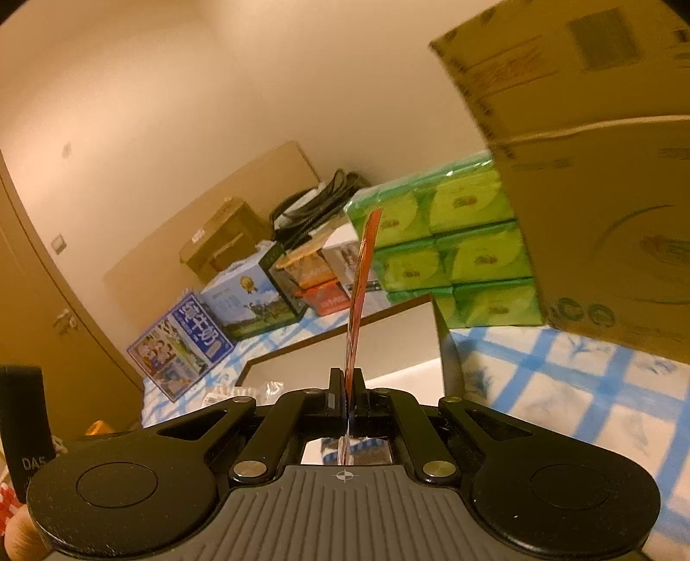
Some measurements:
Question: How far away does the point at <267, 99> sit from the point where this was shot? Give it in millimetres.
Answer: The point at <267, 99> sits about 1612 millimetres away.

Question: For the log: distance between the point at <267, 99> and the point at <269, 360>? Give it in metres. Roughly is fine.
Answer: approx 1.70 metres

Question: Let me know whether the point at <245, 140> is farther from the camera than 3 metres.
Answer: No.

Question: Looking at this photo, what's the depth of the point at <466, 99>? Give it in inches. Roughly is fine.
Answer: Maybe 11 inches.

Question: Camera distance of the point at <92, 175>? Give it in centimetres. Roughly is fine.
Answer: The camera is 129 centimetres from the point at <92, 175>.

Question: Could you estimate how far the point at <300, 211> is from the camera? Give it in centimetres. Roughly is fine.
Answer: Close to 144 centimetres.

